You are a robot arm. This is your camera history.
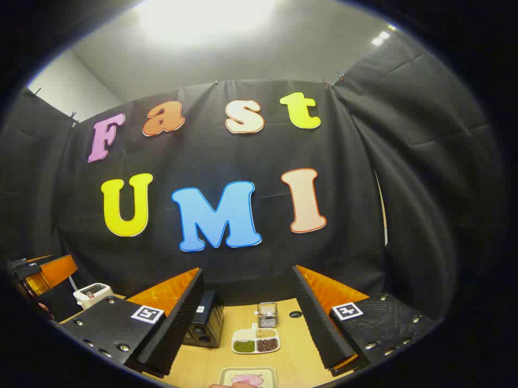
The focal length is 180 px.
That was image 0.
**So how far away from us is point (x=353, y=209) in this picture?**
Roughly 75.4 cm

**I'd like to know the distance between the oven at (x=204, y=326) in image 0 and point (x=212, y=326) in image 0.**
Roughly 6.7 cm

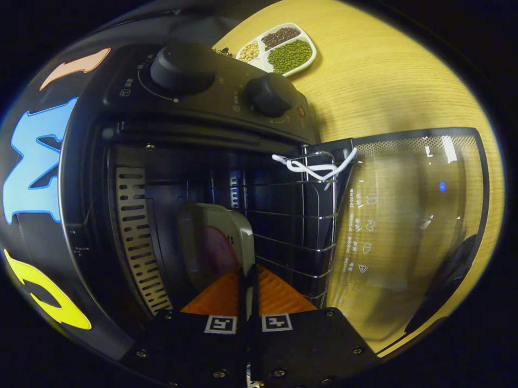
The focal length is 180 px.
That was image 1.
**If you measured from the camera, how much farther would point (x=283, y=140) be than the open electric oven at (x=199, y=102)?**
Roughly 4.2 cm

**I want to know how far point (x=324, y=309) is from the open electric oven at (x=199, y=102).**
Roughly 13.0 cm

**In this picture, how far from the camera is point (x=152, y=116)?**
Roughly 5.9 cm

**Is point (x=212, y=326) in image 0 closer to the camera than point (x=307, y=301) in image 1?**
No

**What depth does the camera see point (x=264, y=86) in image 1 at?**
Roughly 8.7 cm

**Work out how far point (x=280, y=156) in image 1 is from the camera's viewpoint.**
Roughly 11.5 cm

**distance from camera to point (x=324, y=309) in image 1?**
Roughly 6.4 cm

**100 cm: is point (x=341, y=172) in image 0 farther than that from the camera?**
No

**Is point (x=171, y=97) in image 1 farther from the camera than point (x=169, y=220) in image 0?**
No

